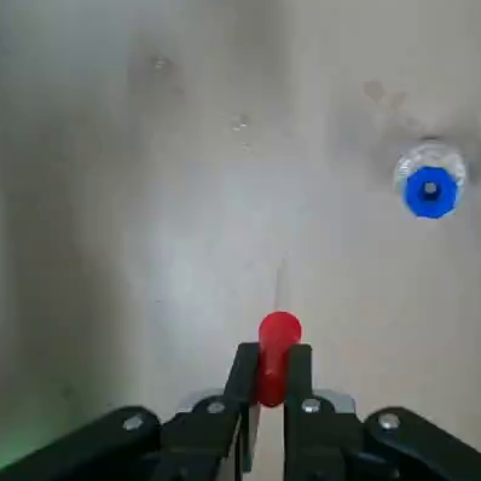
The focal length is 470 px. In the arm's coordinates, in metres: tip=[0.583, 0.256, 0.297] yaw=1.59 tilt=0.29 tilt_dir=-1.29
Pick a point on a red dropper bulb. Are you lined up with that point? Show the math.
Red dropper bulb: at (276, 342)
Going straight down, the gripper lands at: (382, 203)
Gap right in the image ≈ 0.001 m
Gap up in the image ≈ 0.010 m (measured in the arm's xy plane; from this camera angle, the point appears below the landing spot)
Image right, in the arm's axes = (cos(yaw), sin(yaw)) = (cos(1.59), sin(1.59)) = (-0.019, 1.000)
Image up, in the arm's axes = (-sin(yaw), cos(yaw)) = (-1.000, -0.019)
Move = gap right × image right + gap up × image up = 0.001 × (-0.019, 1.000) + 0.010 × (-1.000, -0.019) = (-0.010, 0.001) m
Goal = tip + move = (0.583, 0.256) + (-0.010, 0.001) = (0.573, 0.257) m
Distance to move = √((-0.010)² + 0.001²) = 0.010 m
Lined up (within 0.02 m)? 0.010 < 0.02, so yes
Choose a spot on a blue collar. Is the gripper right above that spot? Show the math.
Blue collar: at (430, 187)
Going straight down, the gripper lands at: (382, 203)
Gap right in the image ≈ 0.044 m
Gap up in the image ≈ 0.030 m
Image right, in the arm's axes = (cos(yaw), sin(yaw)) = (cos(1.59), sin(1.59)) = (-0.019, 1.000)
Image up, in the arm's axes = (-sin(yaw), cos(yaw)) = (-1.000, -0.019)
Move = gap right × image right + gap up × image up = 0.044 × (-0.019, 1.000) + 0.030 × (-1.000, -0.019) = (-0.031, 0.043) m
Goal = tip + move = (0.583, 0.256) + (-0.031, 0.043) = (0.552, 0.299) m
Distance to move = √((-0.031)² + 0.043²) = 0.053 m
Lined up (within 0.02 m)? 0.053 ≥ 0.02, so no
